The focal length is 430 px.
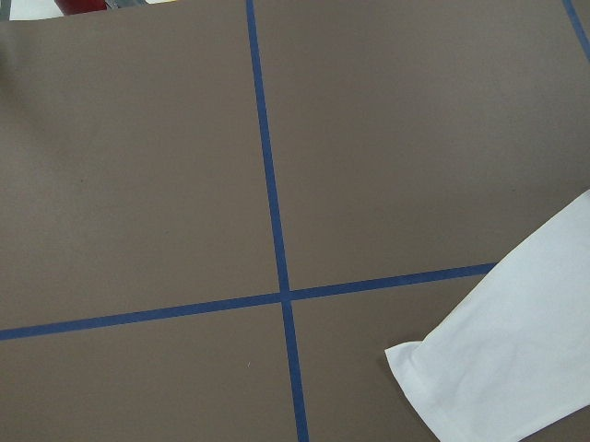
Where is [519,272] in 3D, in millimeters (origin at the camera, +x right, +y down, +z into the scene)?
(225, 49, 430)

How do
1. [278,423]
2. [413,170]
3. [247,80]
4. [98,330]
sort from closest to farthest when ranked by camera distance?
[278,423] < [98,330] < [413,170] < [247,80]

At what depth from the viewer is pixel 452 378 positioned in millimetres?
401

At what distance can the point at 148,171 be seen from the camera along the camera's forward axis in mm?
481

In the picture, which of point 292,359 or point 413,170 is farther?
point 413,170

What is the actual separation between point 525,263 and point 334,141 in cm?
23.7

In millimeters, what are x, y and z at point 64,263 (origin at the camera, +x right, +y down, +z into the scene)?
(-243, 42, 450)

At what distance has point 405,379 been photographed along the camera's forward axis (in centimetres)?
40.1

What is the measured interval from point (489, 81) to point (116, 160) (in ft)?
1.451

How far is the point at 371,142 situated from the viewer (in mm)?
484

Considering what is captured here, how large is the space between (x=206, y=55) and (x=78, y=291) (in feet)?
1.021

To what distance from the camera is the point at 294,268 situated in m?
0.441

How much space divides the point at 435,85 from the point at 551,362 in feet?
1.053

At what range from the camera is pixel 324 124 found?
492 millimetres

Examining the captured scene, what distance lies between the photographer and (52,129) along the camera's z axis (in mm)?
501

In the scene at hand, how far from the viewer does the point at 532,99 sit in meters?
0.495

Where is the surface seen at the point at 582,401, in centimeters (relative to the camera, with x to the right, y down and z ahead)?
(26.5, 16.4, 39.3)

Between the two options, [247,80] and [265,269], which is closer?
[265,269]

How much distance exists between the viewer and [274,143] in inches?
19.18

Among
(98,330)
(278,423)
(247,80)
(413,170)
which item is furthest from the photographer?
(247,80)

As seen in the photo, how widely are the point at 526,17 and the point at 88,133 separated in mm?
552

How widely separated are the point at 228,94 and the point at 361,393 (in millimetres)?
360

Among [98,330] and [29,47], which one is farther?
[29,47]
